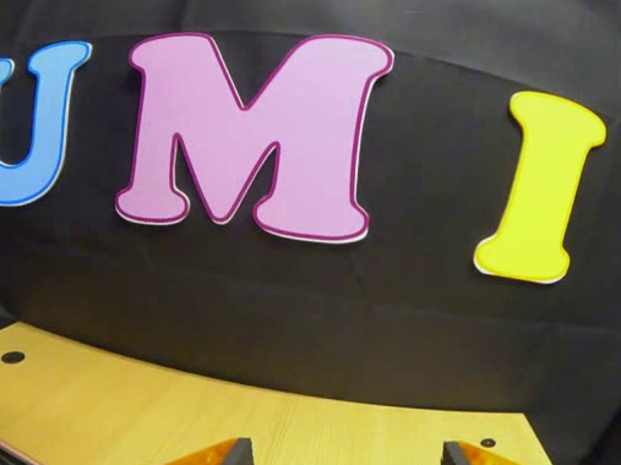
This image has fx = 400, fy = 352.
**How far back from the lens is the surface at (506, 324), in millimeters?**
about 509 mm

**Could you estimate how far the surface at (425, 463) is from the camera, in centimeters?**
about 44.0 cm

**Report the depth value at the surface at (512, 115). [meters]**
about 0.443 m

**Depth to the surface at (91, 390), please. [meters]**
about 0.523 m

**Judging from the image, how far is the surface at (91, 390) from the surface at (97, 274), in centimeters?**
about 21.8 cm

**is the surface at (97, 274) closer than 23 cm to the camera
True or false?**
false

